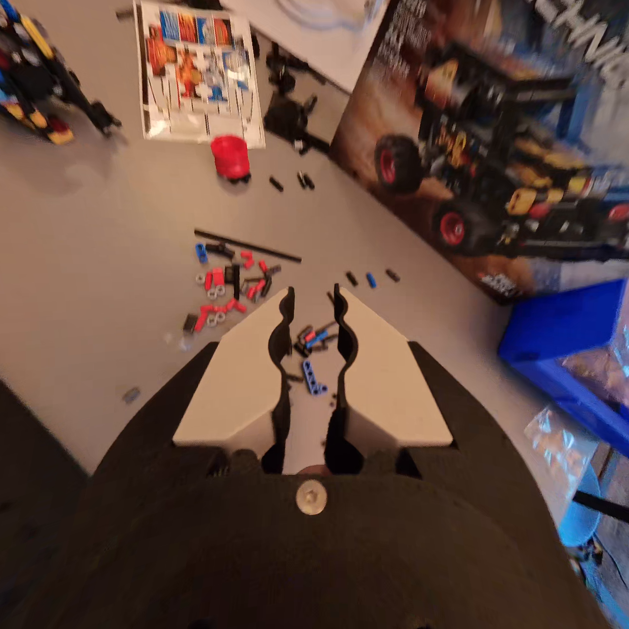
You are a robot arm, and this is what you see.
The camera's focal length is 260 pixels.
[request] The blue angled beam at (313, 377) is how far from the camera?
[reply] About 22.6 cm.
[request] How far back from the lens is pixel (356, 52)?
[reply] About 31.7 cm.
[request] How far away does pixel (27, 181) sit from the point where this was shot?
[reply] About 20.1 cm.
